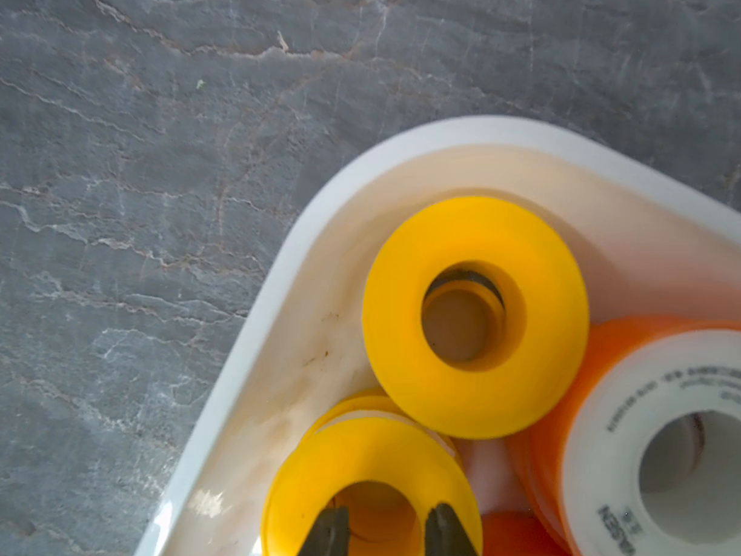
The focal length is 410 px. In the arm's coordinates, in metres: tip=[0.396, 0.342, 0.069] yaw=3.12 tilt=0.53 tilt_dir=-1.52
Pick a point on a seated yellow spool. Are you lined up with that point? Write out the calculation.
Seated yellow spool: pixel (295, 522)
Spot straight below the gripper: (389, 504)
Gap right in the image: about -0.025 m
Gap up in the image: about -0.006 m
Image right, in the arm's axes = (cos(yaw), sin(yaw)) = (cos(3.12), sin(3.12)) = (-1.000, 0.022)
Image up, in the arm's axes = (-sin(yaw), cos(yaw)) = (-0.022, -1.000)
Move = gap right * image right + gap up * image up = -0.025 * (-1.000, 0.022) + (-0.006) * (-0.022, -1.000) = (0.025, 0.005) m
Target = tip + move = (0.396, 0.342) + (0.025, 0.005) = (0.421, 0.347) m
Distance to move = sqrt(0.025^2 + 0.005^2) = 0.025 m
Lined up (within 0.02 m)? 0.025 >= 0.02, so no
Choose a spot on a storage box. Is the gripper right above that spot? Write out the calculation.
Storage box: pixel (257, 334)
Spot straight below the gripper: (389, 504)
Gap right in the image: about -0.029 m
Gap up in the image: about 0.041 m
Image right, in the arm's axes = (cos(yaw), sin(yaw)) = (cos(3.12), sin(3.12)) = (-1.000, 0.022)
Image up, in the arm's axes = (-sin(yaw), cos(yaw)) = (-0.022, -1.000)
Move = gap right * image right + gap up * image up = -0.029 * (-1.000, 0.022) + 0.041 * (-0.022, -1.000) = (0.028, -0.042) m
Target = tip + move = (0.396, 0.342) + (0.028, -0.042) = (0.424, 0.300) m
Distance to move = sqrt(0.028^2 + (-0.042)^2) = 0.050 m
Lined up (within 0.02 m)? 0.050 >= 0.02, so no
